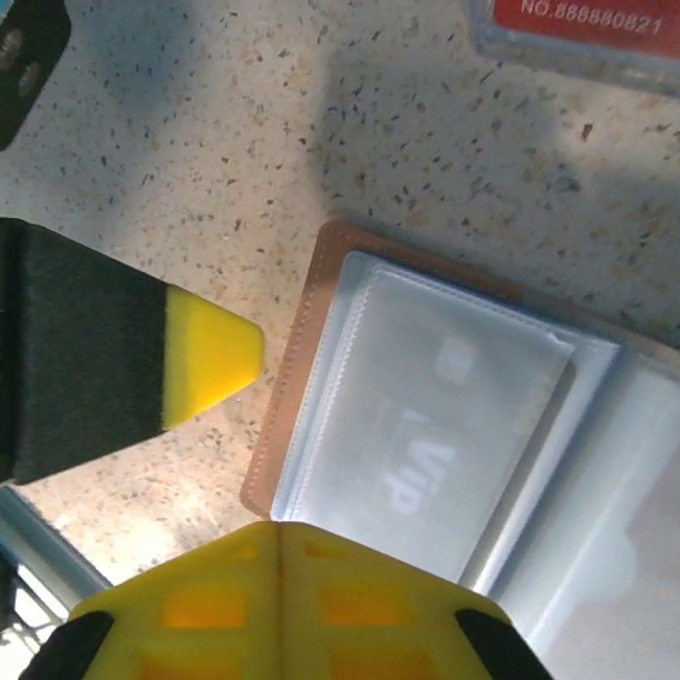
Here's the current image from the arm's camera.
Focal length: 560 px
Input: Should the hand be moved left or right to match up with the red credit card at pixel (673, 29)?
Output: Right
